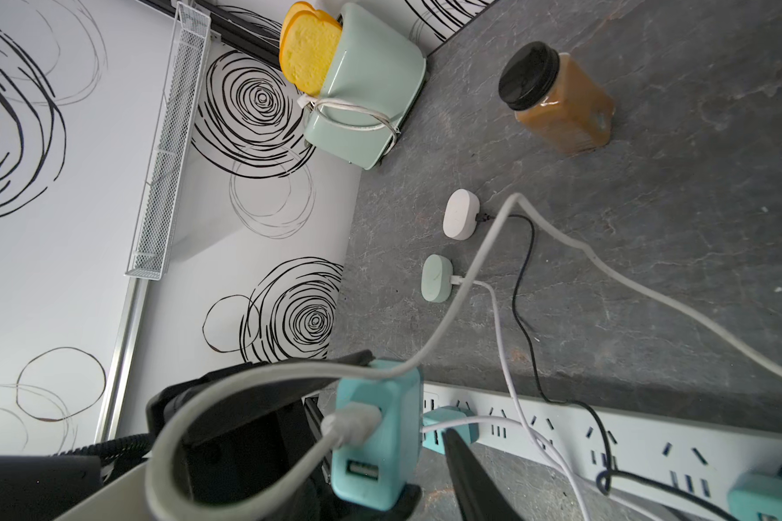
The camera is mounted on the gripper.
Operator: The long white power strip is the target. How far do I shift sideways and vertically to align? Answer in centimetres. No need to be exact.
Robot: right: 16 and down: 9
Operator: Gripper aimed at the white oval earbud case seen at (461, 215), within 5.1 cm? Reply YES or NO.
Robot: NO.
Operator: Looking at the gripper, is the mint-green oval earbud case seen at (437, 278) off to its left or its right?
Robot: right
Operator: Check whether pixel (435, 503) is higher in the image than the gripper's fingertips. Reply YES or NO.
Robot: NO.
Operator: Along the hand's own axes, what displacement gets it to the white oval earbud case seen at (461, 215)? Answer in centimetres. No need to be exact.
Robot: right: 9, down: 4 and forward: 31
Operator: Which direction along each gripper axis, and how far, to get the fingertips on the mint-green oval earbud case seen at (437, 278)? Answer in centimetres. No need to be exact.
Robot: right: 6, down: 12 and forward: 28
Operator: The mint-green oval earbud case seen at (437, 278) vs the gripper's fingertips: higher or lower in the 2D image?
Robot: Higher.
